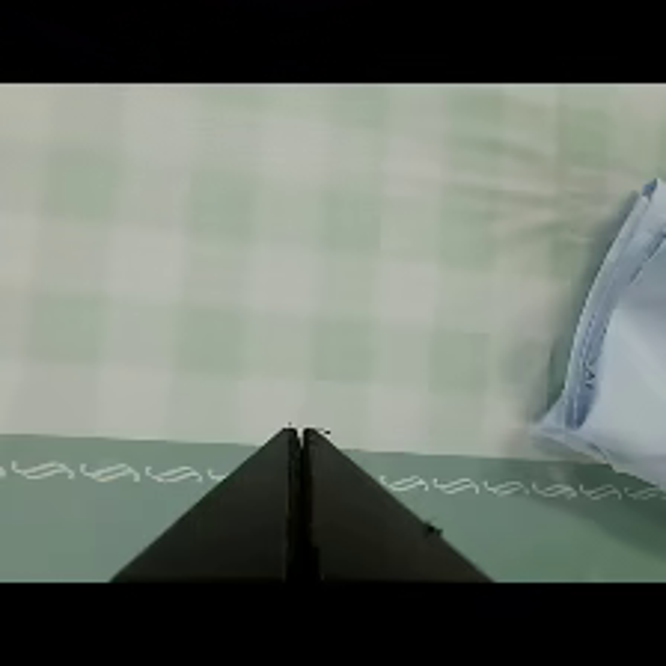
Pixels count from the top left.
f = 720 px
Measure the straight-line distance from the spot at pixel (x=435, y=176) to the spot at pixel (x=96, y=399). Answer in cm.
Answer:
Straight line: 24.6 centimetres.
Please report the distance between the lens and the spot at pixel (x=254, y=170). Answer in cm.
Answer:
It's roughly 42.0 centimetres from the lens.
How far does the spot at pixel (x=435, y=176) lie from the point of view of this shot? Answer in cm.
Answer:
Around 45.0 centimetres.
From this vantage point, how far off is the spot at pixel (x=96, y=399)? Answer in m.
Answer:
It's 0.390 metres away.
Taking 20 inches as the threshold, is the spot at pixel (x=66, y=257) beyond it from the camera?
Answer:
No
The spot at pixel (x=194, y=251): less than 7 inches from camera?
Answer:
No
